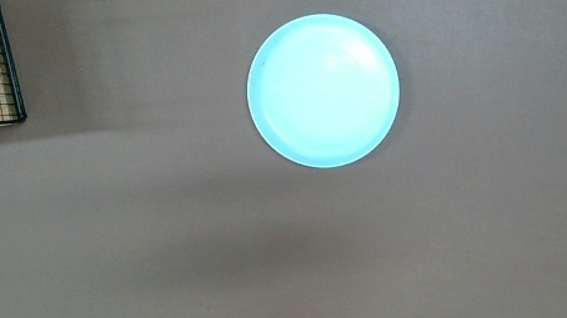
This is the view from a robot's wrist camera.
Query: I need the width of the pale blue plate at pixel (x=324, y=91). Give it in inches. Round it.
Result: 7 inches.
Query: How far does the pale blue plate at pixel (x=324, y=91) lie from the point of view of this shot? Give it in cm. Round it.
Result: 60 centimetres.
